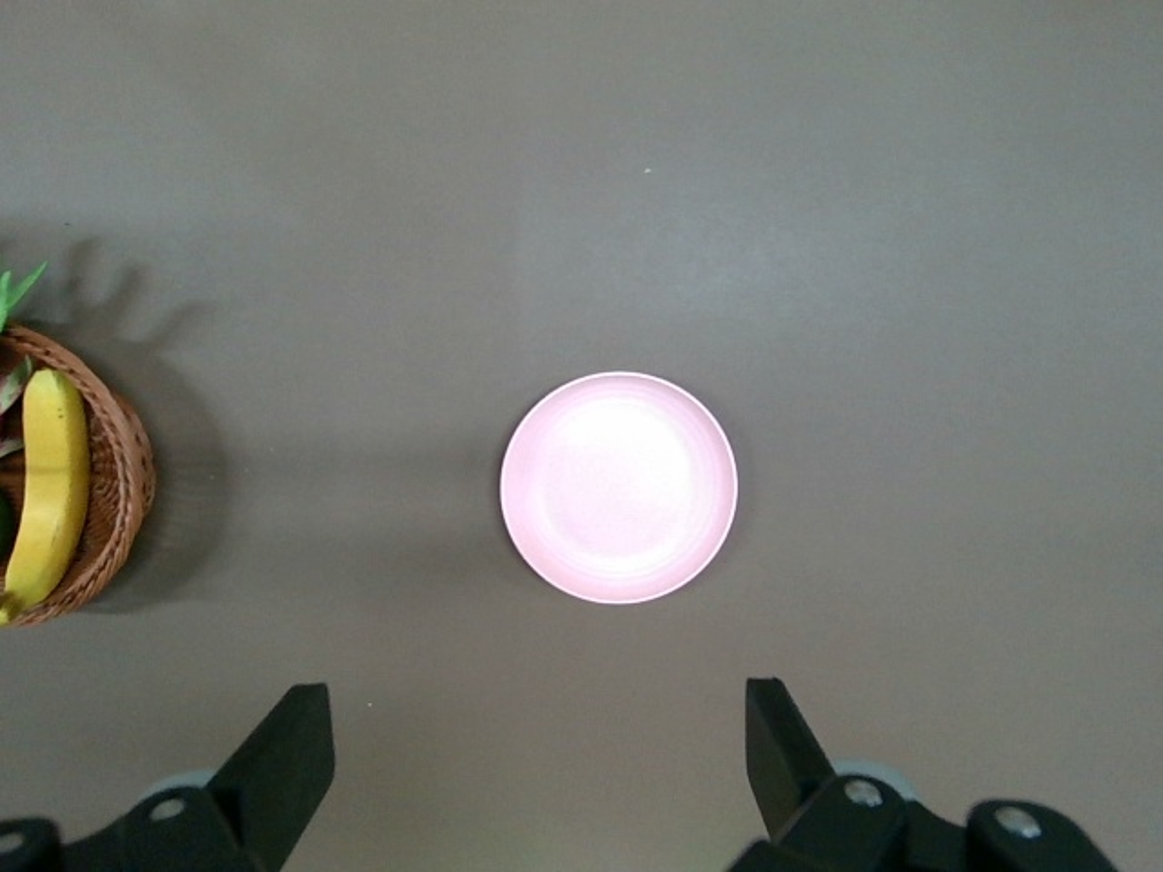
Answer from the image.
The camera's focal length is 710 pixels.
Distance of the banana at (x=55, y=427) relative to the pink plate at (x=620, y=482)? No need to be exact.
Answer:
45cm
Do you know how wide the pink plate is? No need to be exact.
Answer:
20cm
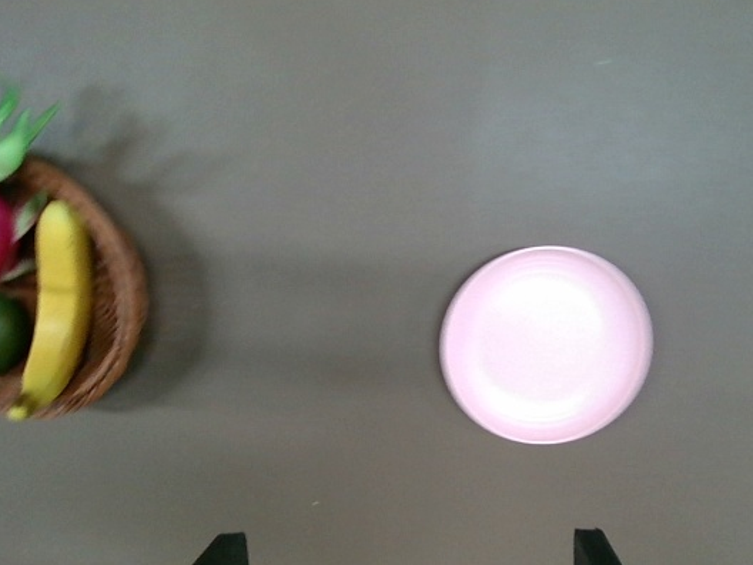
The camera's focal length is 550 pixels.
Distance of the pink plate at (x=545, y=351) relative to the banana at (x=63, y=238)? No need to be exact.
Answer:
45cm
